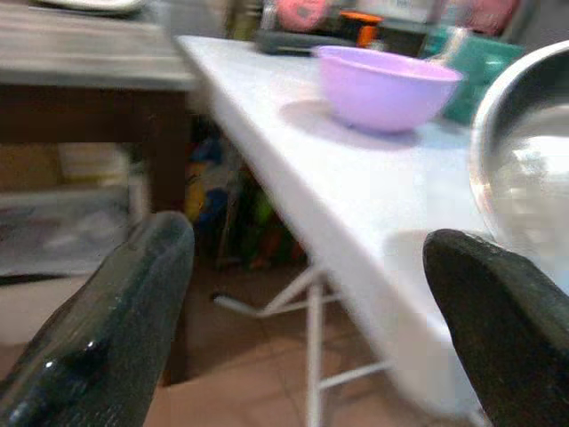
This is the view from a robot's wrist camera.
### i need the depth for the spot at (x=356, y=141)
34.4 cm.

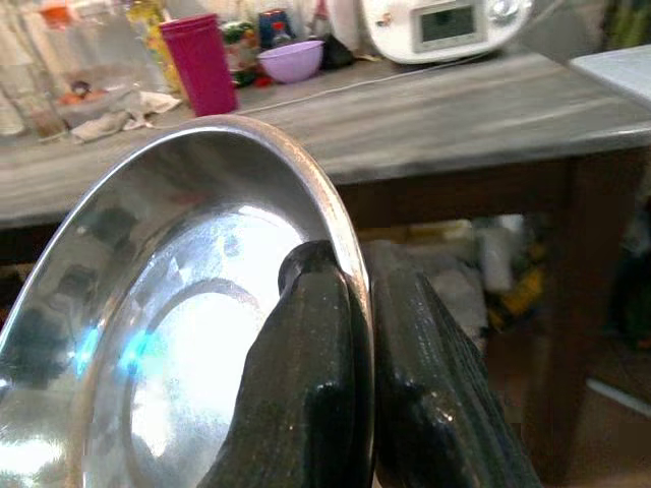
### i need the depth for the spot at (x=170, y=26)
66.8 cm.

